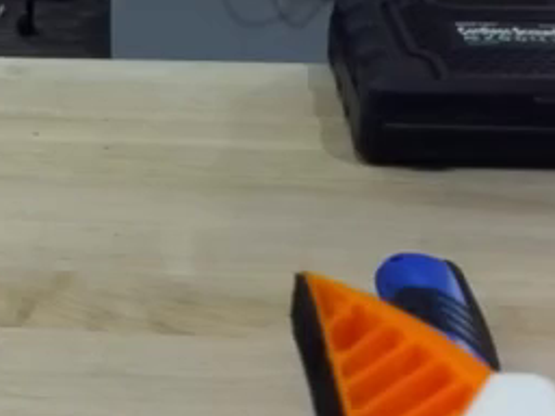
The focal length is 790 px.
### Estimate how far the point at (1, 232) lies from the point at (295, 204) in the physical scene.
Somewhere around 7.1 in.

### Estimate how far the point at (412, 35) lies from the point at (280, 347) in the physical scene.
Somewhere around 10.3 in.

### Estimate how far the point at (276, 59) lies from the point at (224, 137) in the physical scene.
Somewhere around 40.2 in.

